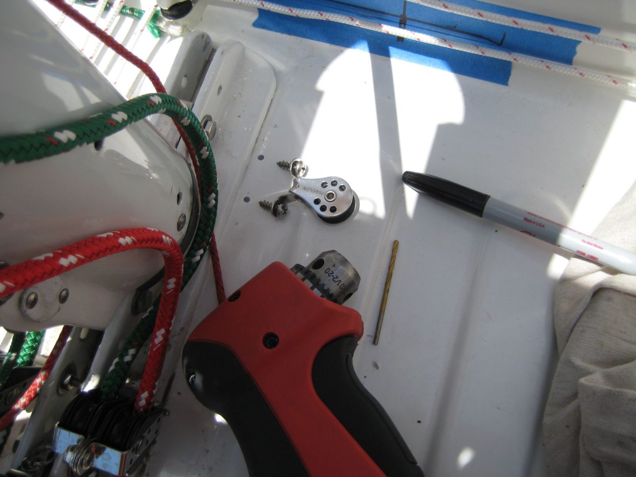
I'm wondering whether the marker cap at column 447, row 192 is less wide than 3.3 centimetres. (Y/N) Y
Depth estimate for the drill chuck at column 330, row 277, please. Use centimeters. about 34.6 centimetres
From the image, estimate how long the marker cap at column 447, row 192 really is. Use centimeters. about 5.6 centimetres
